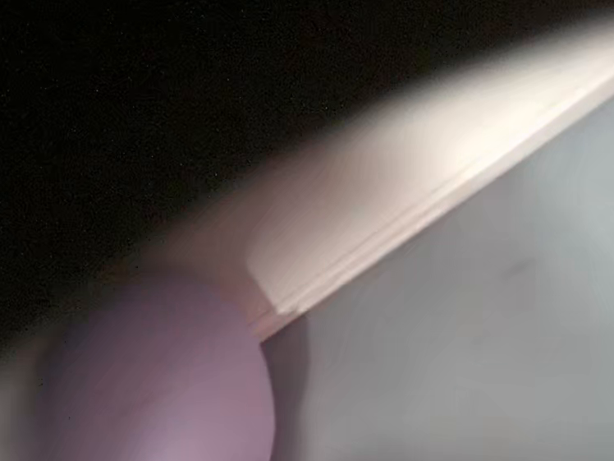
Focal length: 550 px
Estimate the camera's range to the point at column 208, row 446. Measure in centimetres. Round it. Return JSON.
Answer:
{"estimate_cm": 9}
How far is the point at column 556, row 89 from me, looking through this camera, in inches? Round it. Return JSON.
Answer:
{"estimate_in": 3}
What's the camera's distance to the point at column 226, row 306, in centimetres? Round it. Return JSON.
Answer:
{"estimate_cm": 9}
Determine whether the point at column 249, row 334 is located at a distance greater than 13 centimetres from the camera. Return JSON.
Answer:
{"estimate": false}
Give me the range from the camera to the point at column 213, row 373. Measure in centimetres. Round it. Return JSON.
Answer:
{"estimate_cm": 9}
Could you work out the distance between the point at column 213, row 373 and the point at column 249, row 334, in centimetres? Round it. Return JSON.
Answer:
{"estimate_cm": 1}
